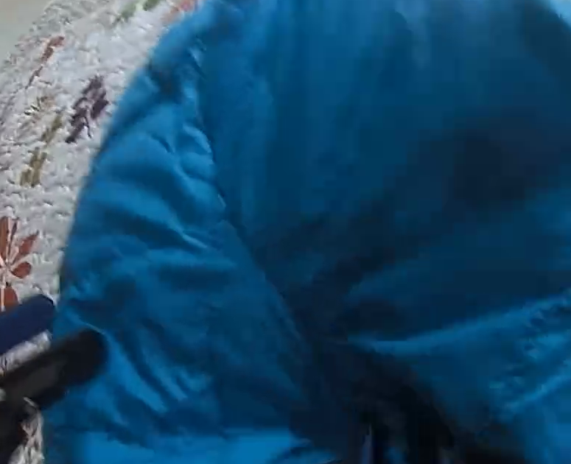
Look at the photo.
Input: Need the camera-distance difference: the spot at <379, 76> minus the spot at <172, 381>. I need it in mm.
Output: -20 mm
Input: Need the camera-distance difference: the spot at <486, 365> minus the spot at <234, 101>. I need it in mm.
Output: -51 mm
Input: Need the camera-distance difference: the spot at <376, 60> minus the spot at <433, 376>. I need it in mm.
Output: 25 mm
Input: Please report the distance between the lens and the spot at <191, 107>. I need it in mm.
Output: 147 mm
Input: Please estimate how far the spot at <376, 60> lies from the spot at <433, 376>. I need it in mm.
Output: 84 mm
